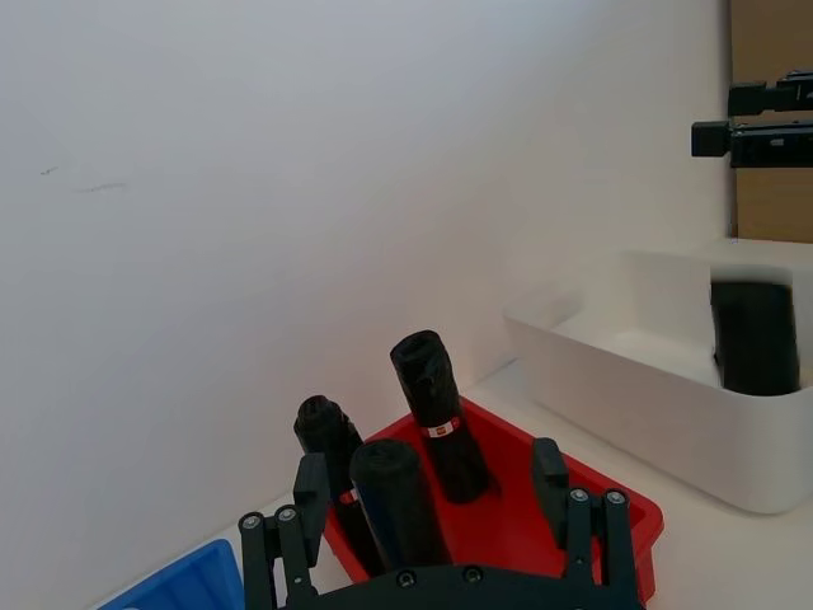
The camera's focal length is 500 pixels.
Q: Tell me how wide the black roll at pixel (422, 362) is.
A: 3.7 centimetres or so.
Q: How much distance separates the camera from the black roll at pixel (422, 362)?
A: About 39.3 centimetres from the camera.
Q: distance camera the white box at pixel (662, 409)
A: Approximately 38.3 centimetres.
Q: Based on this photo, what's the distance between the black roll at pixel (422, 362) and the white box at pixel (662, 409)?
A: They're about 18.8 centimetres apart.
